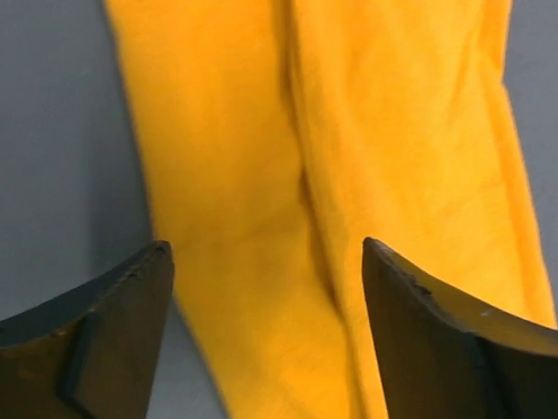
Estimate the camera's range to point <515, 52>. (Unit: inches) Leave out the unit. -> 9.2
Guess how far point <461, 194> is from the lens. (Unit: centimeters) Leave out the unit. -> 20.4
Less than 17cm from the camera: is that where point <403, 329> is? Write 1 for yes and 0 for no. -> 1
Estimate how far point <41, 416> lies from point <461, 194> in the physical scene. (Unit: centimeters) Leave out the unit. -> 18.7
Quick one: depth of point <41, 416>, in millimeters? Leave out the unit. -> 65
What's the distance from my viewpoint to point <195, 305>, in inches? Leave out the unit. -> 6.2
